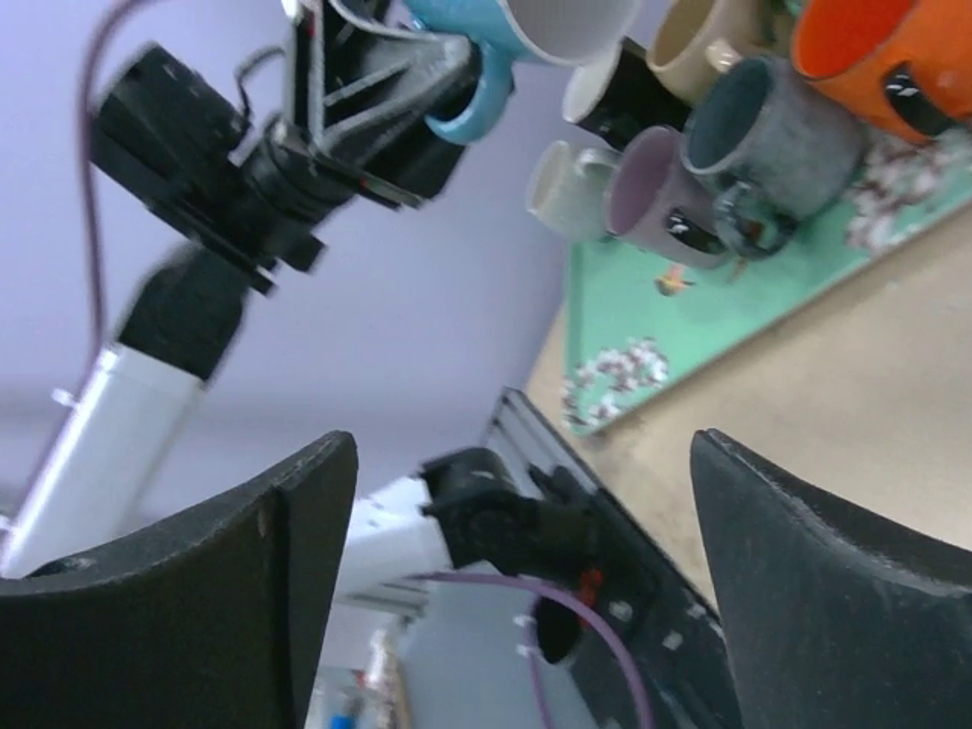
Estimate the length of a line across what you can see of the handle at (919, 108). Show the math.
Real span ≈ 4.2 cm
Edges: (888, 71), (941, 134)
Apparent span = √((941 − 888)² + (134 − 71)²) = 82 px
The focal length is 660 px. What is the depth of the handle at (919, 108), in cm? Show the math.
Depth = focal length × real span / apparent span = 660 × 4.2 / 82 = 33.8 cm
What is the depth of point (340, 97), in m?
0.291
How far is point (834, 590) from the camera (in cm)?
7.9
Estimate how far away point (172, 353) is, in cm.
37.5
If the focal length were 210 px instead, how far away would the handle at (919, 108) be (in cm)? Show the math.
Depth = focal length × real span / apparent span = 210 × 4.2 / 82 = 10.8 cm
